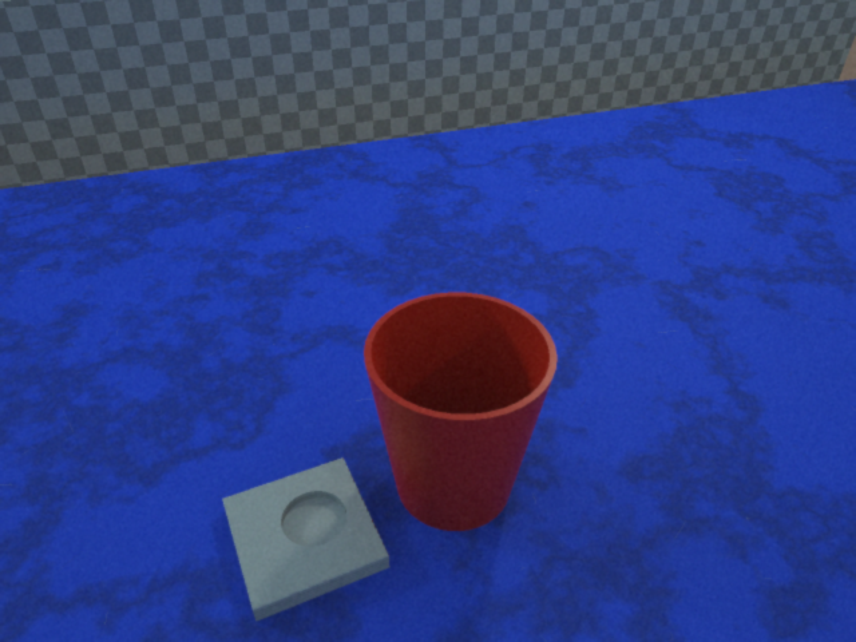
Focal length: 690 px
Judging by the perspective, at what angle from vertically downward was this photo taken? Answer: 51 deg
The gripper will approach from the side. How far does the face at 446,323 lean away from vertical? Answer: 8 deg
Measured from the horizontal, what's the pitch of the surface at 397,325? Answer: 82 deg
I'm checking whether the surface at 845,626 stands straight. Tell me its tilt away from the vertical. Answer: 90 deg
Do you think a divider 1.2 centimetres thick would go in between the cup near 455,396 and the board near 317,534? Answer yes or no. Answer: Yes
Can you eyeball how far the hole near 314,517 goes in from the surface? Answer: 0.5 centimetres
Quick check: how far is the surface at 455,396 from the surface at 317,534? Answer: 9.4 centimetres
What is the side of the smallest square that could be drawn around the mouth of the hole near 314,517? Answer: 3.0 centimetres
